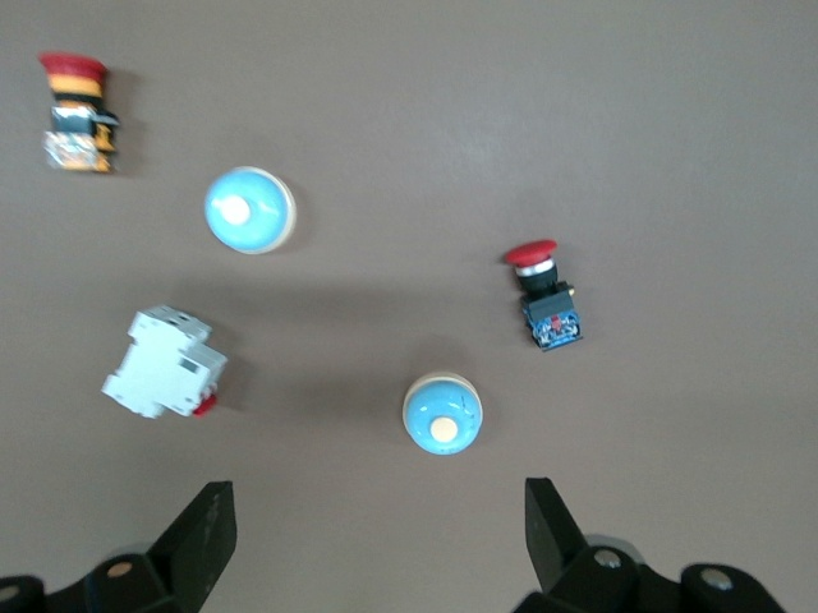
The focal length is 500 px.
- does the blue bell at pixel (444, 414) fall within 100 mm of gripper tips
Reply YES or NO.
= NO
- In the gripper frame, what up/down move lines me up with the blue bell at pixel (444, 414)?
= 44 mm down
